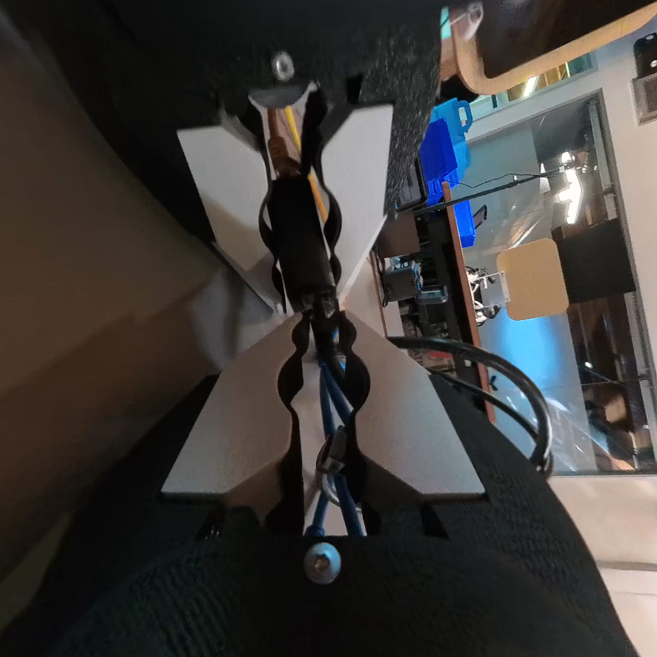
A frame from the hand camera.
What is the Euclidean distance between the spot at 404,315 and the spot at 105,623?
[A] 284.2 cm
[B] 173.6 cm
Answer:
A
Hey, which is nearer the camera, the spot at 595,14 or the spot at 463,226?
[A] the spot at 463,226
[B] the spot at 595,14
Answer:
B
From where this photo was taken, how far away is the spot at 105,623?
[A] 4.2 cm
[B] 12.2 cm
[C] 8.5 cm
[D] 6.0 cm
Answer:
A
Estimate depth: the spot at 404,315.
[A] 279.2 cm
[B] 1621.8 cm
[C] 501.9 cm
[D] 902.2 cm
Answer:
A
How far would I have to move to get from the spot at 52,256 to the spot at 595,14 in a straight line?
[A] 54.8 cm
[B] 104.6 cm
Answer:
A
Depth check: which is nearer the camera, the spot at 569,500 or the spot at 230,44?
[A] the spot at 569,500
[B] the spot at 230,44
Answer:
B
